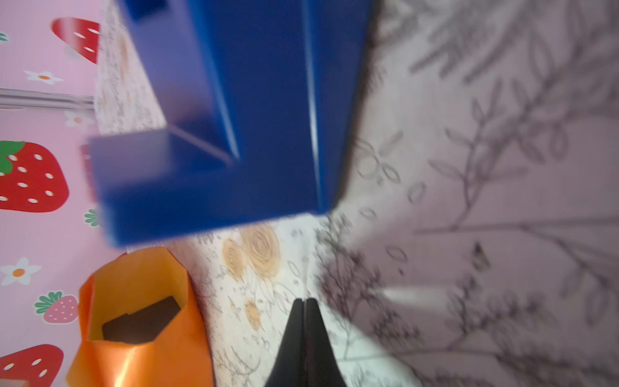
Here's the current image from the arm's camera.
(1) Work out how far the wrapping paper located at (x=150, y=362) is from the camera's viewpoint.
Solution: 173 mm
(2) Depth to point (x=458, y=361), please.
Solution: 67 mm
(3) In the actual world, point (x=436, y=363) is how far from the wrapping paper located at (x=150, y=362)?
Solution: 209 mm
